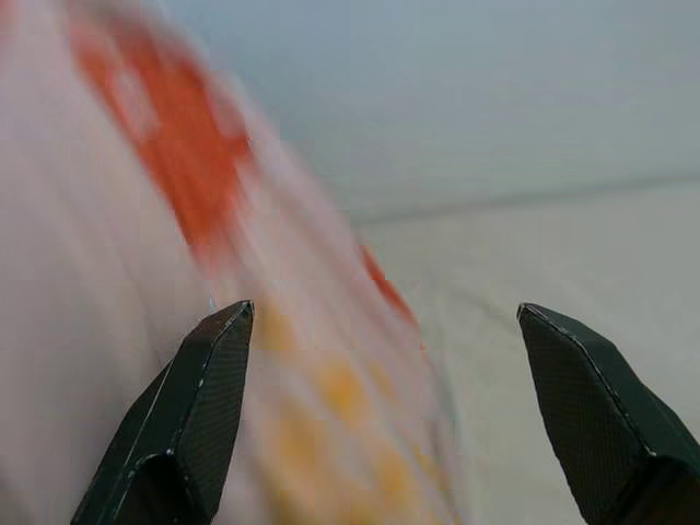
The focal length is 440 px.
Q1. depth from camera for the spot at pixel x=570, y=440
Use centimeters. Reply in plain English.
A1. The camera sees the spot at pixel x=570, y=440 at a depth of 8.7 cm.

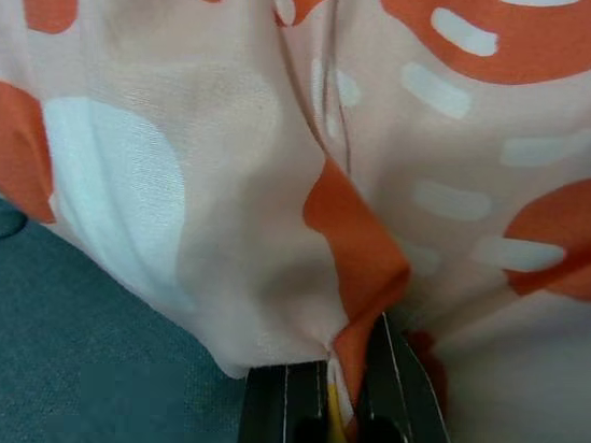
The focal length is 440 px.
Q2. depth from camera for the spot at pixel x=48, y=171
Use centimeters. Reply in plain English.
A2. The camera sees the spot at pixel x=48, y=171 at a depth of 8.4 cm.

